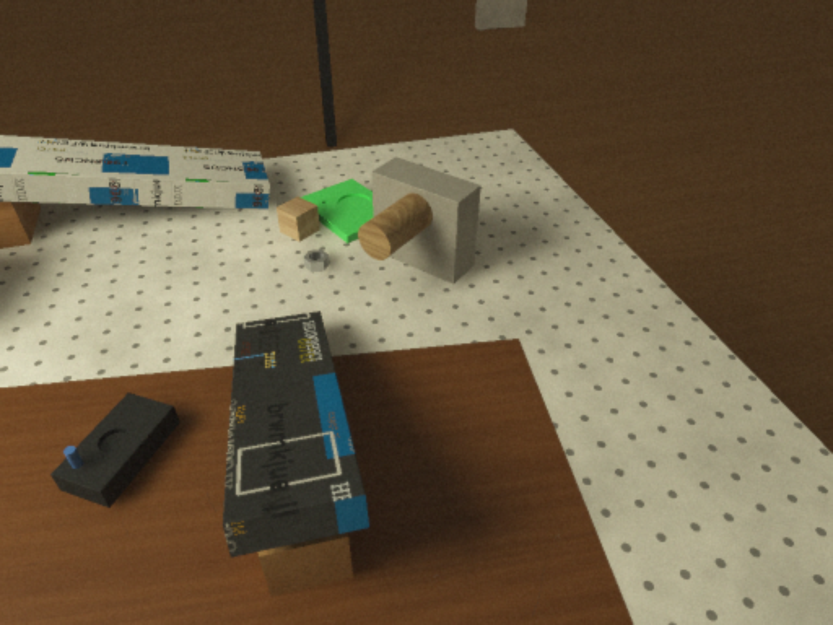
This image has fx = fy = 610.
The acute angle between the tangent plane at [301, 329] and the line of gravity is 74°.
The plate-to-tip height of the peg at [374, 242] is 5.7cm.
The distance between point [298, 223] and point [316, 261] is 5.1cm.
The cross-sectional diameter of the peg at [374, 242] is 3.1cm.
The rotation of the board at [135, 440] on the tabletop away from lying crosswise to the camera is 71°.
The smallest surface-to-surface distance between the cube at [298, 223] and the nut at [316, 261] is 3.2cm.
